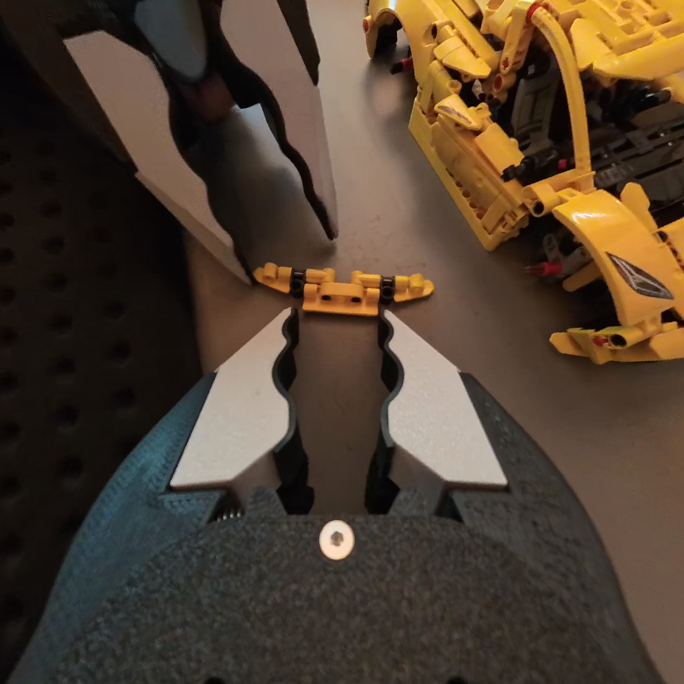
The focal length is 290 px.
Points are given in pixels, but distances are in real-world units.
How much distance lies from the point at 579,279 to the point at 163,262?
0.698 ft

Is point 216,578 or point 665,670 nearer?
point 216,578

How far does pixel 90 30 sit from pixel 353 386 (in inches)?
6.54

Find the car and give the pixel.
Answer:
(537, 148)

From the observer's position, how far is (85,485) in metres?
0.11

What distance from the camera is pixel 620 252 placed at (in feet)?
0.36

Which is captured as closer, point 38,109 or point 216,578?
point 216,578

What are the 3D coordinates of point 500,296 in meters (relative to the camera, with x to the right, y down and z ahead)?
(0.088, -0.025, 0.159)

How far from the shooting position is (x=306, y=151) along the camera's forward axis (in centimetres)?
13.2

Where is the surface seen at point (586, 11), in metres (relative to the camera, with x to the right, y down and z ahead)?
(0.102, -0.137, 0.119)

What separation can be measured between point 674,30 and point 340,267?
0.17 m

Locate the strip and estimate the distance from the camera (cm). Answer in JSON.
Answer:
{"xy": [342, 288], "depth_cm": 15.0}

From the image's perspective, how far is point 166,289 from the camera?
0.14 m

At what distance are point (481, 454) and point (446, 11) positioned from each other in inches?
8.46

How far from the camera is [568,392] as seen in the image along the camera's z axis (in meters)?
0.14

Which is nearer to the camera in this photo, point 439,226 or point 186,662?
point 186,662

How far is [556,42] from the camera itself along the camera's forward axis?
11.6cm

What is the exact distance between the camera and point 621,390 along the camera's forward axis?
0.14m

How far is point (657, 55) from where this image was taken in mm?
112
